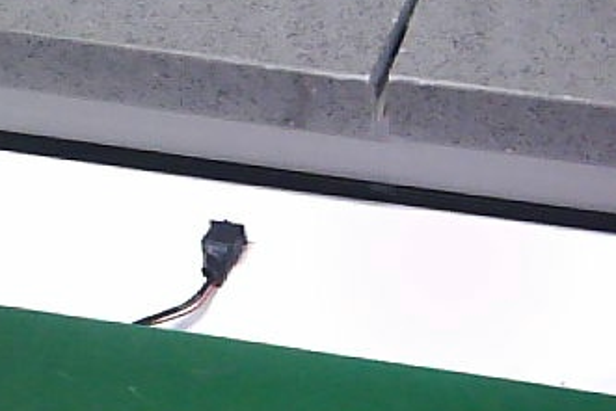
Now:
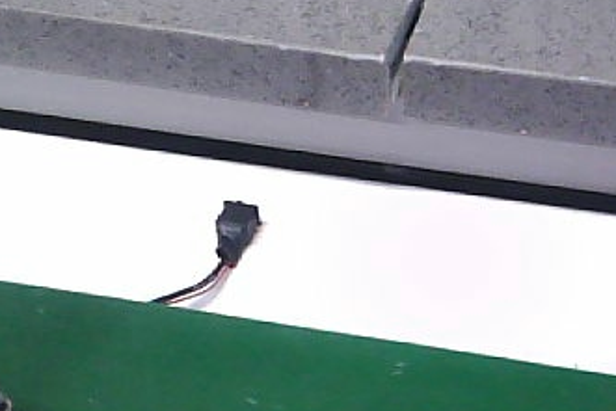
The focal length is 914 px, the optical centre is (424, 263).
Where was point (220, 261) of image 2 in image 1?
[206, 281]
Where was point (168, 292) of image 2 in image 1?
[152, 313]
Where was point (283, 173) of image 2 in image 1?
[272, 193]
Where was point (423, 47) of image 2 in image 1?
[408, 66]
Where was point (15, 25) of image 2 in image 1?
[1, 45]
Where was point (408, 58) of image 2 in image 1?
[393, 78]
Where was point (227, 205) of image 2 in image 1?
[213, 225]
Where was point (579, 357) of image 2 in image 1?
[566, 375]
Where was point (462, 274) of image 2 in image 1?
[449, 292]
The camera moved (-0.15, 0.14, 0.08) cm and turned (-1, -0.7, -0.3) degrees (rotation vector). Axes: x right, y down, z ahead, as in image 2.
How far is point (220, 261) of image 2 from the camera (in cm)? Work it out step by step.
Match in image 1: (206, 281)
Lens distortion: small
Without the rotation = (206, 281) rotated by (1, 0.7, 0.3) degrees = (218, 264)
Shift in y = 264 − 261 = 3 px, too small to triangulate
Depth ≈ 50.1 cm
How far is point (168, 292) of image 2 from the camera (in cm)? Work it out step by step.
Match in image 1: (152, 313)
Lens distortion: small
Without the rotation = (152, 313) rotated by (1, 0.7, 0.3) degrees = (164, 295)
Shift in x = 164 − 168 = -4 px, too small to triangulate
Depth ≈ 49.3 cm
